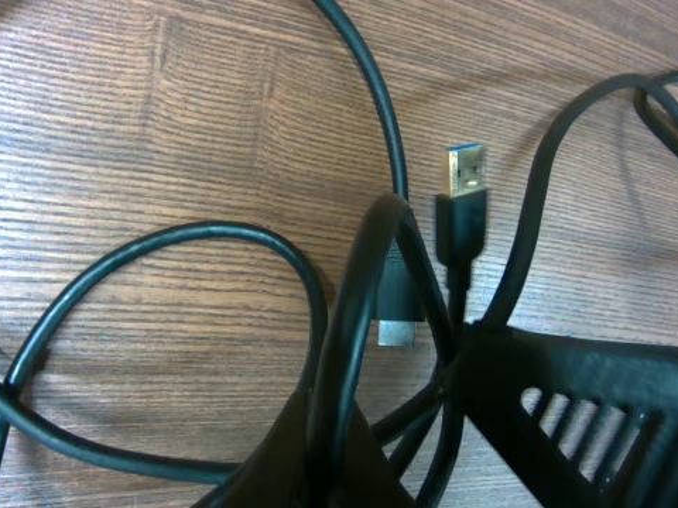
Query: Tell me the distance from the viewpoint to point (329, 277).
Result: Roughly 17.1 cm.
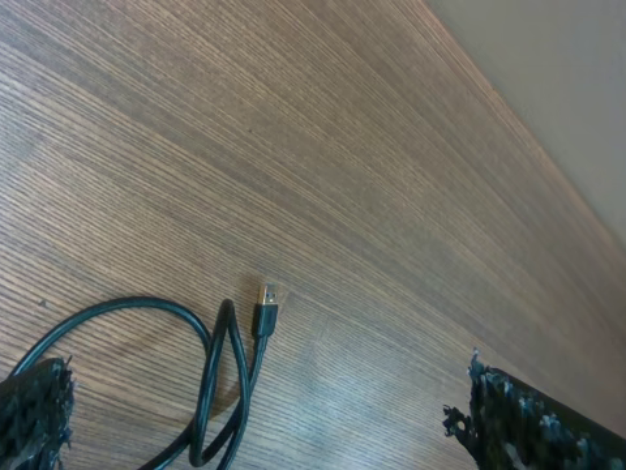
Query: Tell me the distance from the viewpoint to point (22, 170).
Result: Roughly 18.8 cm.
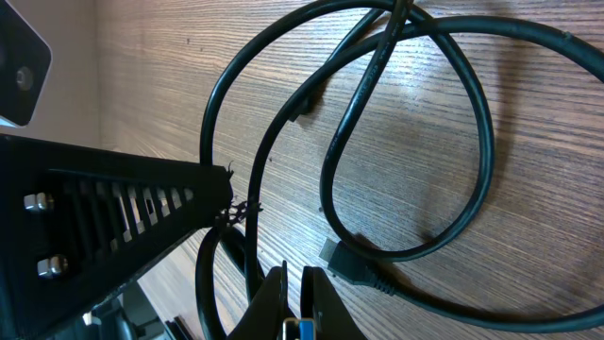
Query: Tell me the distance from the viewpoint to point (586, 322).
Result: Roughly 11.8 cm.
